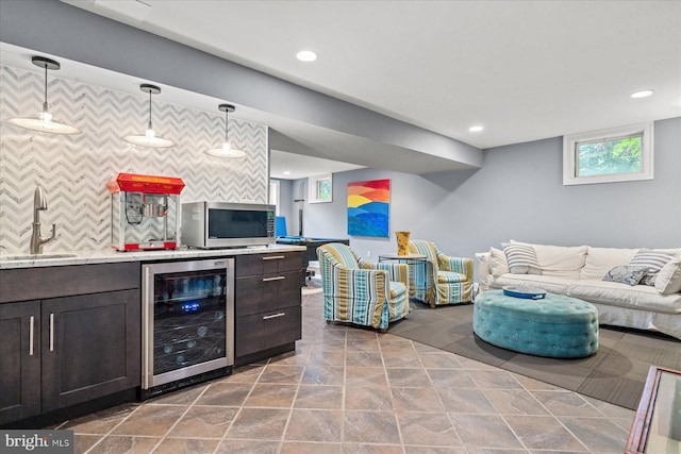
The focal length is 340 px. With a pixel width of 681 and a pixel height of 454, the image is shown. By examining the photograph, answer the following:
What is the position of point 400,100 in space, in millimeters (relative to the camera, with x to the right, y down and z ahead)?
(637, -1342, 3625)

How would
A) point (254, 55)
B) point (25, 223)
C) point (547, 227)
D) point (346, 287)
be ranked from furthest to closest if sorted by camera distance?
1. point (547, 227)
2. point (346, 287)
3. point (254, 55)
4. point (25, 223)

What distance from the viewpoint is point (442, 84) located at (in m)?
3.21

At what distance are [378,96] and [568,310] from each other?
265 cm

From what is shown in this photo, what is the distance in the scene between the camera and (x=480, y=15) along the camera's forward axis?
215 cm

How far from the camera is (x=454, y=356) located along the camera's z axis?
9.76ft

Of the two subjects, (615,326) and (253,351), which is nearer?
(253,351)

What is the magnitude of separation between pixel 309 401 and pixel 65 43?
265 centimetres

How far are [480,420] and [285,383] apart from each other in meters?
1.30

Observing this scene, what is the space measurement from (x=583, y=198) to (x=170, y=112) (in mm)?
5261

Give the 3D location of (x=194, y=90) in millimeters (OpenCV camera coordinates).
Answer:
(-1109, -1032, 2592)

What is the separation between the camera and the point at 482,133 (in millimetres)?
4867

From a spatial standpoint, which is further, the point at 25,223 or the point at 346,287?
the point at 346,287

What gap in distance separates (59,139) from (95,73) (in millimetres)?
535

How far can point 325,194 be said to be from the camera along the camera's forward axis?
873 centimetres

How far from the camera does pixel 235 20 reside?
2.20 m

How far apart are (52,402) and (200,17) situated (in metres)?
2.41

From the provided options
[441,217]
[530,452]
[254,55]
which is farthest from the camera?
[441,217]

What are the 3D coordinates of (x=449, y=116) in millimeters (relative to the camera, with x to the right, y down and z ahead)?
(1317, -1336, 4129)

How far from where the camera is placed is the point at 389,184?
7270mm

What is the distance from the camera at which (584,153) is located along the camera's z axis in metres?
4.87

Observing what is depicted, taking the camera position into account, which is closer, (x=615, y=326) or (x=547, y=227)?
(x=615, y=326)

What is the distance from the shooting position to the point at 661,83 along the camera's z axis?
3148 mm
